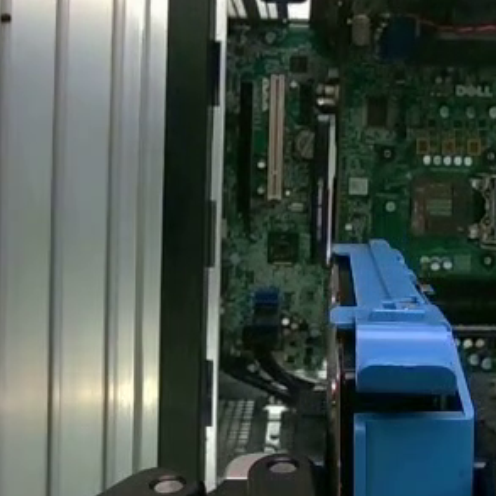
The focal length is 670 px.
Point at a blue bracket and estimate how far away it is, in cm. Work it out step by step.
Position in the image: (410, 444)
Endpoints: (356, 407), (469, 396)
Apparent size = sqrt((469 - 356)**2 + (407 - 396)**2) = 114 px
Actual size ~ 2.1 cm
Depth = focal length * actual size / apparent size = 670 * 2.1 / 114 = 12.3 cm
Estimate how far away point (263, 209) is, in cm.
47.0
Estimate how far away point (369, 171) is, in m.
0.476
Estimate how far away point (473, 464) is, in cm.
12.2
